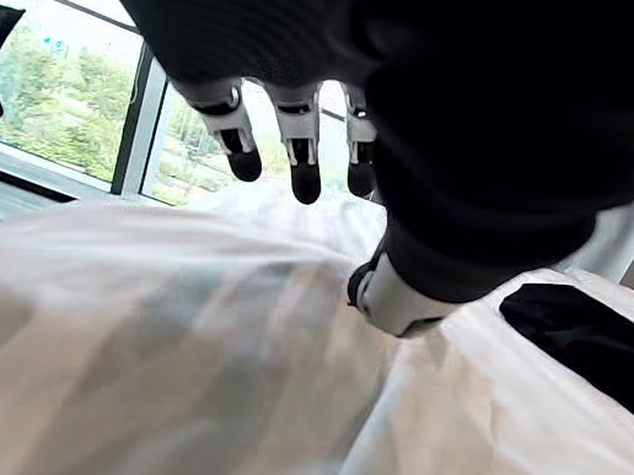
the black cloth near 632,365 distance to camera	32.5 cm.
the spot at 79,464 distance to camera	11.4 cm.
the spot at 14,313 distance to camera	14.1 cm.
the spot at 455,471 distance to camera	14.9 cm.
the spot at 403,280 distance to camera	8.4 cm.
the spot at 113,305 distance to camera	15.4 cm.
